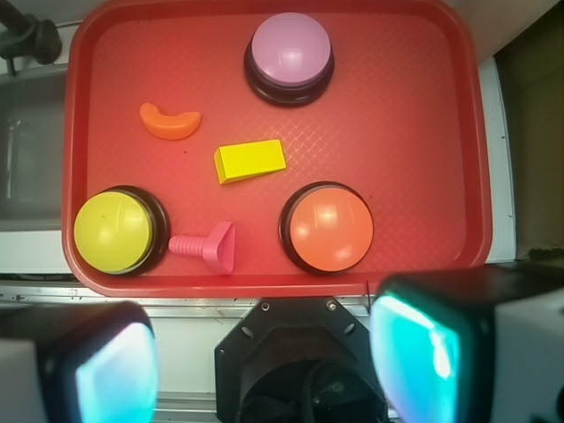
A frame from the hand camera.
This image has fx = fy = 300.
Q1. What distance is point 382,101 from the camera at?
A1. 29.4 centimetres

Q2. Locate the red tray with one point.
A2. 399,131

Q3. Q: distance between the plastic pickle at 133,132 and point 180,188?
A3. No plastic pickle in this image

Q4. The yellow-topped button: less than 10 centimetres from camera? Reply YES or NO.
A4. NO

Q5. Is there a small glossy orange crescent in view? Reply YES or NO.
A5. YES

